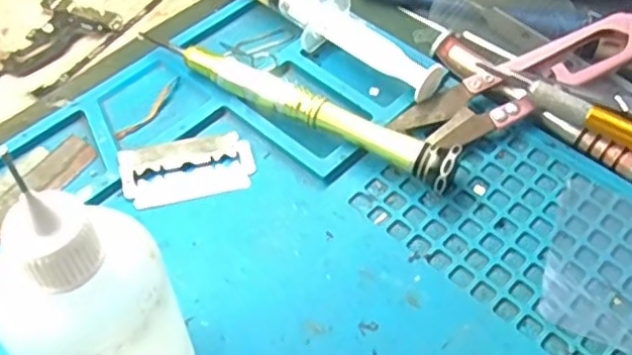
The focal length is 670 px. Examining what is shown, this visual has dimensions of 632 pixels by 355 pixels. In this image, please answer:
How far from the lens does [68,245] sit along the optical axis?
119mm

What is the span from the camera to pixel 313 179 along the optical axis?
0.222 metres

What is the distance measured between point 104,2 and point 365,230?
15.6 centimetres

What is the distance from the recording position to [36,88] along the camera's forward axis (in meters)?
0.253

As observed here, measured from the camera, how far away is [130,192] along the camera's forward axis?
216 millimetres

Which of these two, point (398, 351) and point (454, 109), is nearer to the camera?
point (398, 351)

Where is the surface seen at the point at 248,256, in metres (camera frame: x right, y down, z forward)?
(-0.020, 0.024, 0.205)

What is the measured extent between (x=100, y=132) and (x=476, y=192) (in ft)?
0.421

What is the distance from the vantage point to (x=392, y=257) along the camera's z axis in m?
0.206

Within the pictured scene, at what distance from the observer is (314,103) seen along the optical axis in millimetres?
226

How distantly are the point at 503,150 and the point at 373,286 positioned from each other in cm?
7.1

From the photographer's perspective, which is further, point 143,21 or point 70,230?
point 143,21

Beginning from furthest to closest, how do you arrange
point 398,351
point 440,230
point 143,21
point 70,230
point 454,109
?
1. point 143,21
2. point 454,109
3. point 440,230
4. point 398,351
5. point 70,230

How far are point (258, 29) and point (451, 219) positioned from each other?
11.2 centimetres

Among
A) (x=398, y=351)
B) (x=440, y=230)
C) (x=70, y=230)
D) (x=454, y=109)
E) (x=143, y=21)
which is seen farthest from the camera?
(x=143, y=21)

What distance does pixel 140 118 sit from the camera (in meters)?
0.235

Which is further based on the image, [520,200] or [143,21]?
[143,21]

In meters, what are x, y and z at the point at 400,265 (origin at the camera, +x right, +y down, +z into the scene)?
(0.026, 0.027, 0.204)

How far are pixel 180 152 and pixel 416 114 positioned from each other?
0.269 feet

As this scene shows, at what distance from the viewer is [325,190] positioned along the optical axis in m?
0.221

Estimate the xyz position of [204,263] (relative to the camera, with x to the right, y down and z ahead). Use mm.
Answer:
(-34, 26, 204)

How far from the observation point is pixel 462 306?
0.643ft

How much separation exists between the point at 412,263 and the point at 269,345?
0.164 feet
